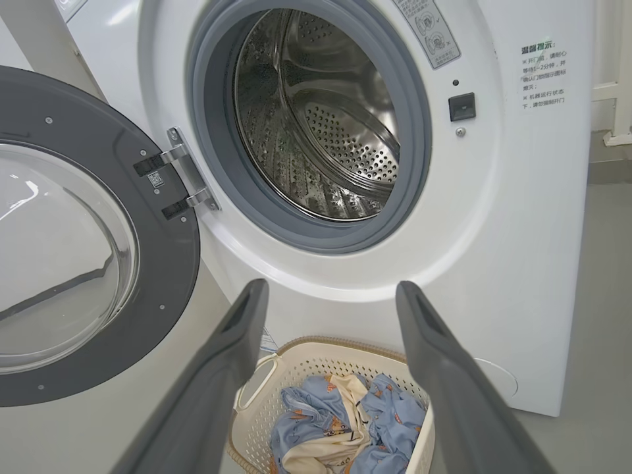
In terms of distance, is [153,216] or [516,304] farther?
[153,216]

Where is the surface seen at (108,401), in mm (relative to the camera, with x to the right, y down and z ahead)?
(-507, 405, 784)

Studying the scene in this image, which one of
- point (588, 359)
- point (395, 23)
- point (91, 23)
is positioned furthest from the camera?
point (588, 359)

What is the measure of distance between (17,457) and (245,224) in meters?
0.797

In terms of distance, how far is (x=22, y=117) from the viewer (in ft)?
1.244

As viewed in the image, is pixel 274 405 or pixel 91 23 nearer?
pixel 91 23

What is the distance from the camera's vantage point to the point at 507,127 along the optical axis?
0.262m

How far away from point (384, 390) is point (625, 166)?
2.881 feet

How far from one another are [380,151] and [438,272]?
38.3 cm

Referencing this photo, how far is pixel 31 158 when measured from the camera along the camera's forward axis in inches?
15.59

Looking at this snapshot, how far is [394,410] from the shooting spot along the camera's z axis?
43.7 cm

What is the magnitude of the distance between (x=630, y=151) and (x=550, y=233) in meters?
0.824

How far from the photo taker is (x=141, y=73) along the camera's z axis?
433mm

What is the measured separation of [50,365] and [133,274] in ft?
0.603

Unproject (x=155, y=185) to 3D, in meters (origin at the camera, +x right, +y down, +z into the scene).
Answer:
(-0.235, -0.074, 0.476)

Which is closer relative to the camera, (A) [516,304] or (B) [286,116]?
(A) [516,304]

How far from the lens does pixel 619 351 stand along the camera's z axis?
19.33 inches

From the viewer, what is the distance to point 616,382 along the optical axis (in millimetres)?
457

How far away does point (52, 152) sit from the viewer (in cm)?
40.1

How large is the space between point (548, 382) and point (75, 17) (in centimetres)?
78.2

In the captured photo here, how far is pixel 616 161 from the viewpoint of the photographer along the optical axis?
0.803 metres

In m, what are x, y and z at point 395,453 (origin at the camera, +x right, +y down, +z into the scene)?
(0.103, 0.280, 0.411)

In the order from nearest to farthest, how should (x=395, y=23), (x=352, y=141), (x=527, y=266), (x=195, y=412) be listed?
(x=195, y=412), (x=395, y=23), (x=527, y=266), (x=352, y=141)
